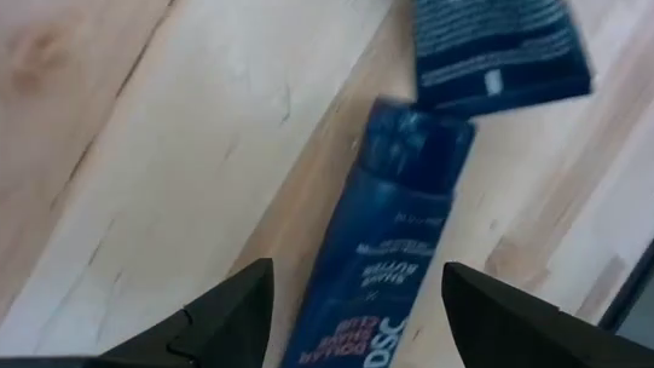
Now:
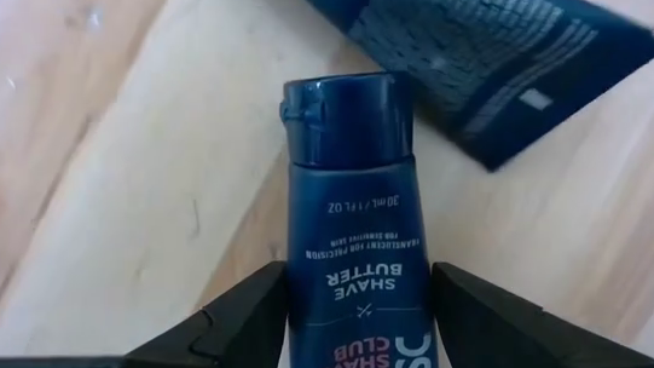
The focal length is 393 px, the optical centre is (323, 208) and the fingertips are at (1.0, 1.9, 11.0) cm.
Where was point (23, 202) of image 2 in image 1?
[103, 71]
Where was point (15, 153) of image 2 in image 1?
[96, 7]
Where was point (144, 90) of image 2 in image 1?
out of view
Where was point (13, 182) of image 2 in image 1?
[92, 42]
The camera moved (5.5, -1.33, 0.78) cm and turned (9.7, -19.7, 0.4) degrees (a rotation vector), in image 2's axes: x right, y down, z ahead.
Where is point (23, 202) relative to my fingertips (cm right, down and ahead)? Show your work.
Same point in image 1: (103, 71)
Lens distortion: small
With the camera's turn undone = (103, 71) rotated by (-9.7, 19.7, -0.4) degrees = (262, 154)
Parallax in x = 262 - 23 = 239 px
Pixels from centre = 262 - 323 = -61 px
Depth = (focal length × move right - pixels from centre × move ahead) / parallax = (393 × 5.5 - (-61) × 0.78) / 239 = (2161.5 - (-47.58)) / 239 = 2209.08 / 239 = 9.2 cm
Right of the camera = (x - centre x) × depth / focal length = (23 - 323) × 9.2 / 393 = -7.0 cm
Down from the camera = (y - centre y) × depth / focal length = (202 - 208) × 9.2 / 393 = -0.1 cm
From the fingertips = (right, down, depth) - fingertips = (-7.0, -0.1, 9.2) - (1.0, 1.9, 11.0) = (-8.0, -2.0, -1.8) cm
Would closing now pinch that exact spot? no
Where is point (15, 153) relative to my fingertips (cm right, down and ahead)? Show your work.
Same point in image 1: (96, 7)
Lens distortion: small
With the camera's turn undone = (96, 7) rotated by (-9.7, 19.7, -0.4) degrees = (259, 104)
Parallax in x = 259 - 15 = 244 px
Pixels from centre = 259 - 323 = -64 px
Depth = (focal length × move right - pixels from centre × move ahead) / parallax = (393 × 5.5 - (-64) × 0.78) / 244 = (2161.5 - (-49.92)) / 244 = 2211.42 / 244 = 9.1 cm
Right of the camera = (x - centre x) × depth / focal length = (15 - 323) × 9.1 / 393 = -7.1 cm
Down from the camera = (y - centre y) × depth / focal length = (153 - 208) × 9.1 / 393 = -1.3 cm
From the fingertips = (right, down, depth) - fingertips = (-7.1, -1.3, 9.1) - (1.0, 1.9, 11.0) = (-8.1, -3.2, -1.9) cm
Would closing now pinch that exact spot? no
